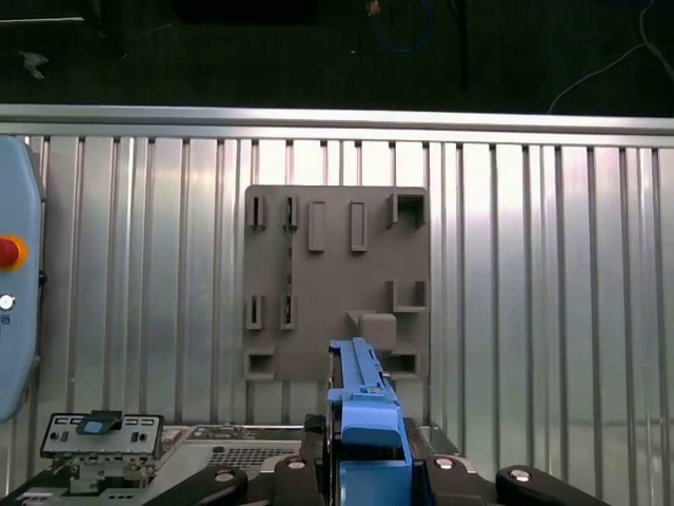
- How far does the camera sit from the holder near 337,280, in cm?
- Relative to the camera, the holder near 337,280 sits at a depth of 46.2 cm.
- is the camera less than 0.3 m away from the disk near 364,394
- yes
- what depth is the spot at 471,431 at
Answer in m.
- Seen from the camera, the spot at 471,431 lies at a depth of 0.470 m.
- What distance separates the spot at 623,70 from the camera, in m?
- The spot at 623,70 has a depth from the camera of 1.345 m.
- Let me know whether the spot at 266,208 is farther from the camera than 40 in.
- no
